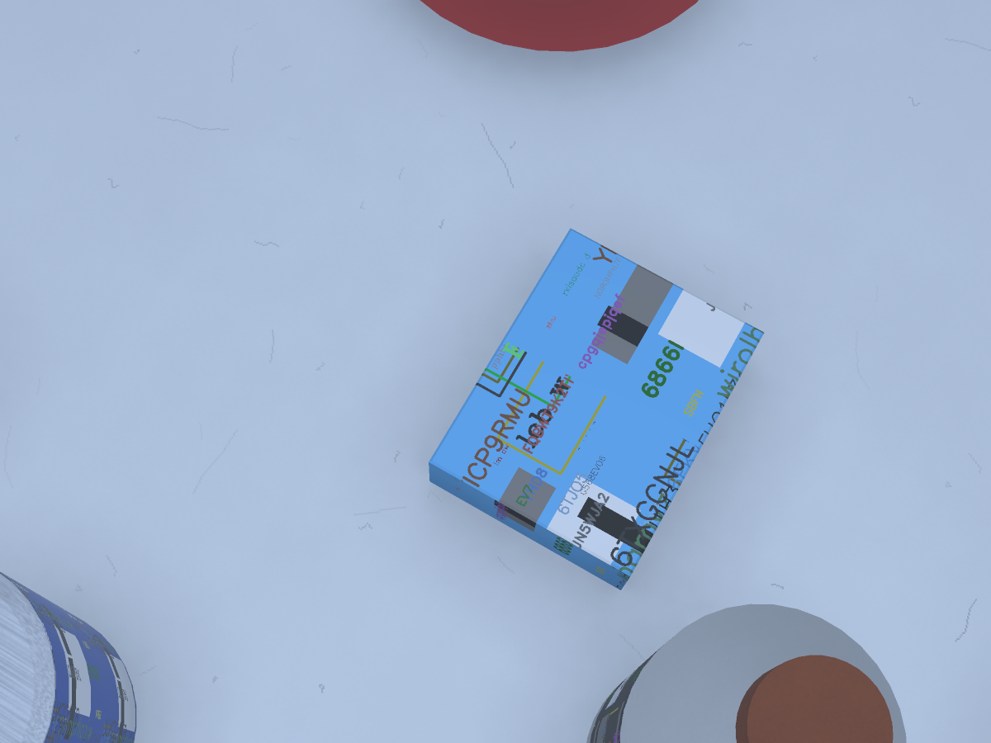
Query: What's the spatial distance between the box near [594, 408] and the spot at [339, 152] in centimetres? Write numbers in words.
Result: fourteen centimetres
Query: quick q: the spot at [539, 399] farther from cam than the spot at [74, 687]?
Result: yes
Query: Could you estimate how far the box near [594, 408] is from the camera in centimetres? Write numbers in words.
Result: forty-eight centimetres
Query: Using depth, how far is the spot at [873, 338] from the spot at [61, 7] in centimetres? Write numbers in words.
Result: thirty-one centimetres
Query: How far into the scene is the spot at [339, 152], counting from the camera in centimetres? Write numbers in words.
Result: fifty-three centimetres
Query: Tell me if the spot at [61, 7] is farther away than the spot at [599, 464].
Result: yes
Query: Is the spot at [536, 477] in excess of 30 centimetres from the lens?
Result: yes
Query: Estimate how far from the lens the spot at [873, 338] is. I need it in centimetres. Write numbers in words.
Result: fifty-two centimetres
